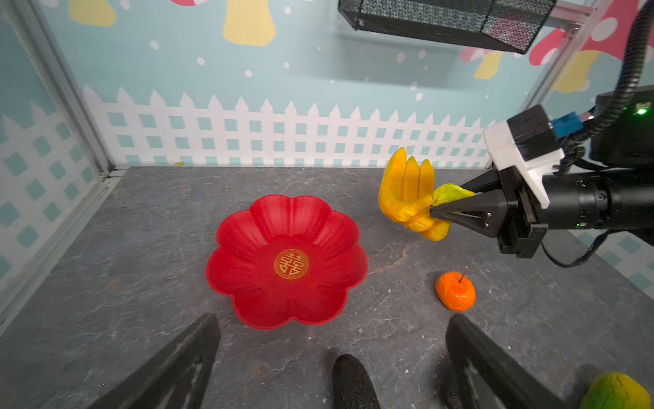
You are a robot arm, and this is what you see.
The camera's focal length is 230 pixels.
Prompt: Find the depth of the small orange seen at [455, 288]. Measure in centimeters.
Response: Estimated at 37.9 cm.

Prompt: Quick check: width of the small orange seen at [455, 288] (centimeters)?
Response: roughly 5.7 cm

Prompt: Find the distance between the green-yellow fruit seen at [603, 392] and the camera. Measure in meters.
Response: The green-yellow fruit seen at [603, 392] sits about 0.298 m away.

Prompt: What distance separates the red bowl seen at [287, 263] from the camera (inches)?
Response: Roughly 16.1 in.

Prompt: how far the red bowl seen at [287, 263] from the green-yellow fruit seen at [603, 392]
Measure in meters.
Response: I get 0.464 m.

